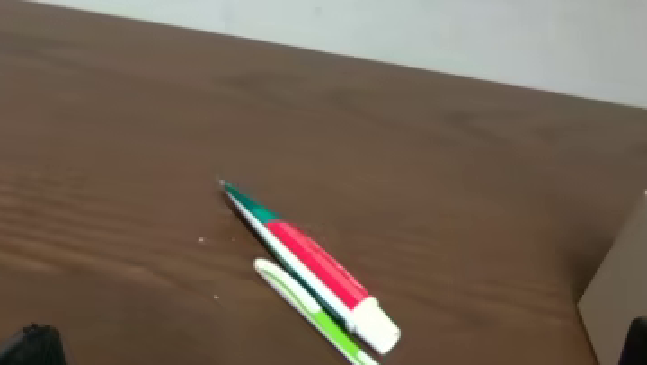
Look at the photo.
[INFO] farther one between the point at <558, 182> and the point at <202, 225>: The point at <558, 182>
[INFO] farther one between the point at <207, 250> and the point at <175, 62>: The point at <175, 62>
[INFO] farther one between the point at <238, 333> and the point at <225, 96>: The point at <225, 96>
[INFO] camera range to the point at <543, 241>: 417 millimeters
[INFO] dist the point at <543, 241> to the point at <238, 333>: 233 millimeters
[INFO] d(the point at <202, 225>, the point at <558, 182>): 300 millimeters
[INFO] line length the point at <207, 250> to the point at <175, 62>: 250 millimeters
